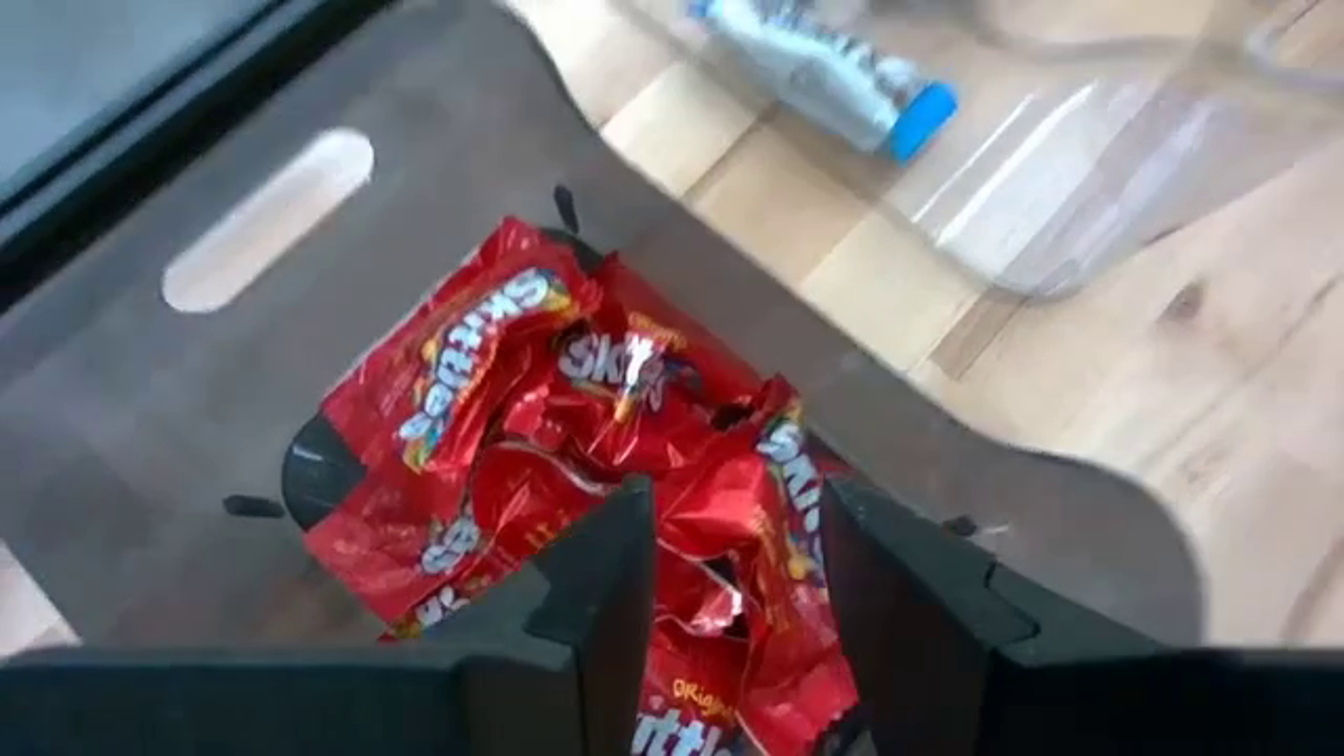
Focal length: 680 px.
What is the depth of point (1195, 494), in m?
0.19
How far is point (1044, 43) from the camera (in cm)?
23.8
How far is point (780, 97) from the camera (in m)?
0.24
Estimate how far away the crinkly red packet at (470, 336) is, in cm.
18.8
